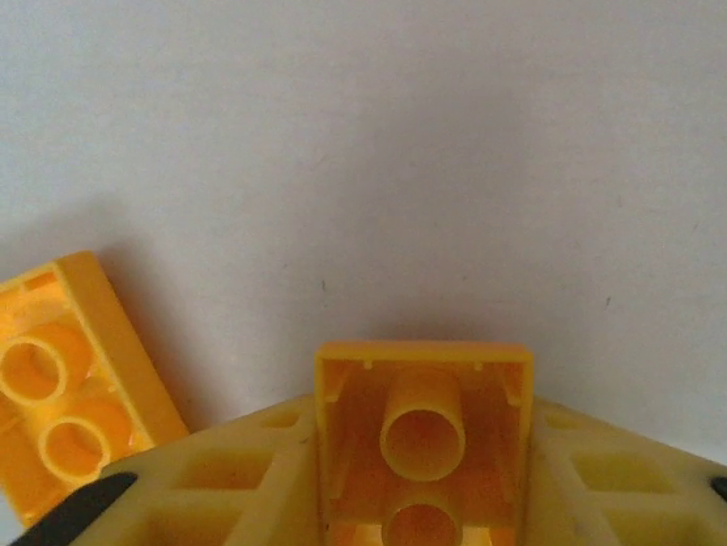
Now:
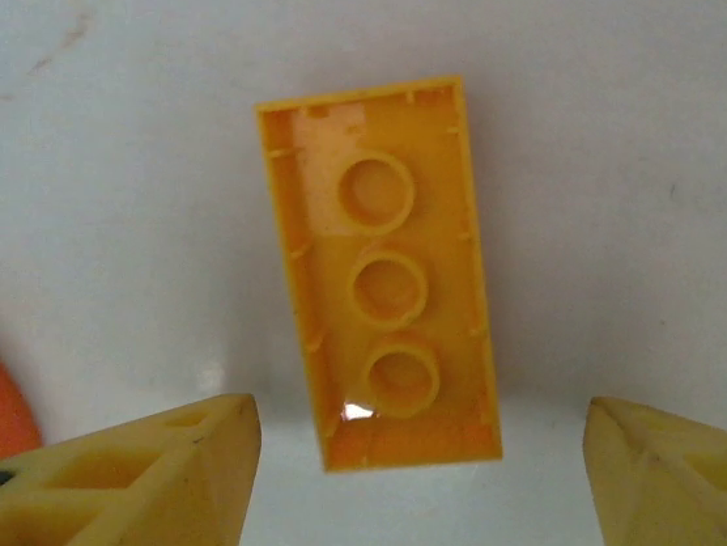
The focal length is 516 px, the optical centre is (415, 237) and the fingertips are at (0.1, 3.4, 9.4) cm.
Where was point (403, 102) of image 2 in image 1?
[18, 293]
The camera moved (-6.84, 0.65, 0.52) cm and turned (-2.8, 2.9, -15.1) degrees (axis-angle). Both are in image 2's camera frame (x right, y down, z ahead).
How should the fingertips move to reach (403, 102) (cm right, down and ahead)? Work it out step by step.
Same point in image 1: (18, 293)
Lens distortion: small
Corrected for the turn = (18, 293) rotated by (2.8, -2.9, 15.1) degrees = (-23, 157)
Disparity in x = -23 - 403 = -426 px
Pixels from centre = -23 - 415 = -438 px
Depth = (focal length * move right - pixels from centre * move ahead) / disparity = (516 * (-6.84) - (-438) * 0.52) / (-426) = (-3529.44 - (-227.76)) / (-426) = -3301.68 / (-426) = 7.8 cm
Right of the camera = (x - centre x) * depth / focal length = (403 - 415) * 7.8 / 516 = -0.2 cm
Down from the camera = (y - centre y) * depth / focal length = (102 - 237) * 7.8 / 516 = -2.0 cm
From the fingertips = (right, down, depth) - fingertips = (-0.2, -2.0, 7.8) - (0.1, 3.4, 9.4) = (-0.3, -5.4, -1.6) cm
Between the fingers? no
